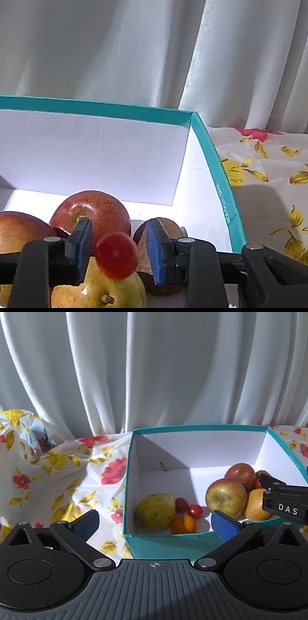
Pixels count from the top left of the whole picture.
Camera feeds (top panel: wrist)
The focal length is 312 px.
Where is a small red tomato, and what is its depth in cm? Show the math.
Location: (115, 255)
Endpoints: (97, 265), (135, 246)
Size in the image = sqrt((135 - 97)^2 + (265 - 246)^2) = 42 px
Physical size: about 1.9 cm
Depth = focal length * physical size / size in the image = 312 * 1.9 / 42 = 14.1 cm
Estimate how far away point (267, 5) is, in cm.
36.0
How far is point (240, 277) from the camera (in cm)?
7.9
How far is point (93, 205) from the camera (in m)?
0.24
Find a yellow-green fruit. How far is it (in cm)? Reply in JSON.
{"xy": [101, 290], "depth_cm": 16.3}
